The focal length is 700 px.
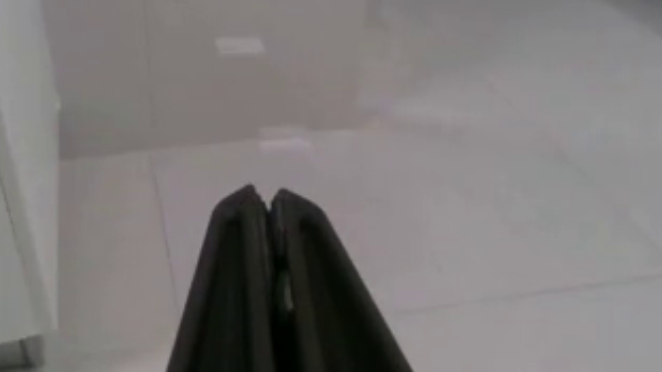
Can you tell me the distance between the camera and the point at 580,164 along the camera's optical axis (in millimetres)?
1268

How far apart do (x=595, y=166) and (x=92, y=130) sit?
2.989 feet

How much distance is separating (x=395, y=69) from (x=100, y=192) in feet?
2.25

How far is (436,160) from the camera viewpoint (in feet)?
4.13

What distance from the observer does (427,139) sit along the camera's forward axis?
1.31 metres

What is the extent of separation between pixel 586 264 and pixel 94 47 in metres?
0.89

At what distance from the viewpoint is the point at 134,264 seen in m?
0.99

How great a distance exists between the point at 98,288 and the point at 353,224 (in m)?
0.41

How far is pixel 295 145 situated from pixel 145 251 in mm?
381

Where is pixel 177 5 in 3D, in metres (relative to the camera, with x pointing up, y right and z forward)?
(0.317, -0.271, 1.239)

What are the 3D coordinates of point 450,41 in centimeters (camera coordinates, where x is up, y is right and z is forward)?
(30.6, 25.6, 159.3)

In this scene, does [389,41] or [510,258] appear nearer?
[510,258]

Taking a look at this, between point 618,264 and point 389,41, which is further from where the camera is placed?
point 389,41

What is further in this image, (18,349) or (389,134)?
(389,134)

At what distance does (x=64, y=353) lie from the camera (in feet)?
2.83

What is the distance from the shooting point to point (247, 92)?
4.570ft

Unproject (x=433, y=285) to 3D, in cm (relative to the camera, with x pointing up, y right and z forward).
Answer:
(-14.8, 14.7, 102.7)

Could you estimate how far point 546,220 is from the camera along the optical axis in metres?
1.15

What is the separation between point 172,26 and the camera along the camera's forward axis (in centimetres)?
125.9

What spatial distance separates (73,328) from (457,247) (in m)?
0.58

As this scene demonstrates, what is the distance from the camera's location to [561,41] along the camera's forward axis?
1.60 meters
